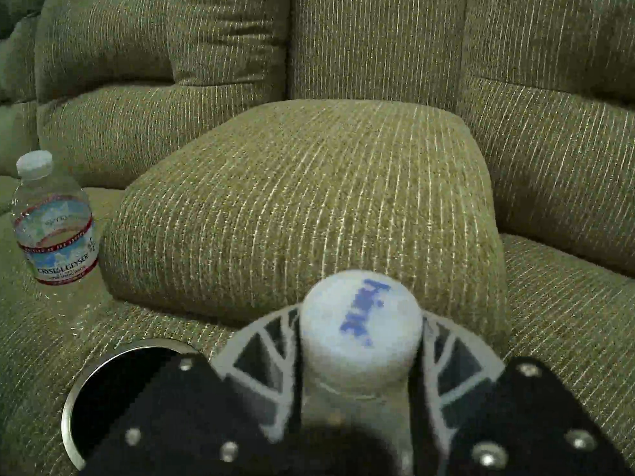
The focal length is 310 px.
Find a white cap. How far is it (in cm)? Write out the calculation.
Pixel: (362, 321)
Opposite edges: (300, 326), (420, 337)
Apparent span = sqrt((420 - 300)^2 + (337 - 326)^2) = 121 px
True span ≈ 3.5 cm
Depth = focal length * true span / apparent span = 310 * 3.5 / 121 = 9.0 cm
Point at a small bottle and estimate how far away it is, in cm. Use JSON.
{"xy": [53, 226], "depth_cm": 18.5}
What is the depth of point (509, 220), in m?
0.441
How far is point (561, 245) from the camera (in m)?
0.402
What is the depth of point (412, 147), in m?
0.271
